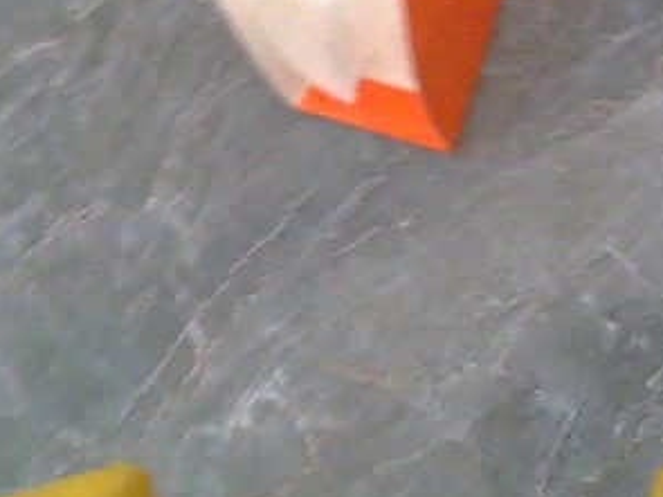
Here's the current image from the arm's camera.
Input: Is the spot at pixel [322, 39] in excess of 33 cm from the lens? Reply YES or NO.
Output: NO
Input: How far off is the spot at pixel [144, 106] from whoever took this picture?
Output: Roughly 30.1 cm from the viewpoint.
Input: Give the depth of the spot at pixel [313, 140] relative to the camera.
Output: I'd estimate 28.0 cm.
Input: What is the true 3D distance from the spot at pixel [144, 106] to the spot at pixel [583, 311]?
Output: roughly 16.0 cm
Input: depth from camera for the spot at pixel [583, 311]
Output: Looks like 24.9 cm.
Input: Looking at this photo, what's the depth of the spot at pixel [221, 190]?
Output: 28.9 cm.
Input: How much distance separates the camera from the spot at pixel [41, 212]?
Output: Maybe 31.0 cm.
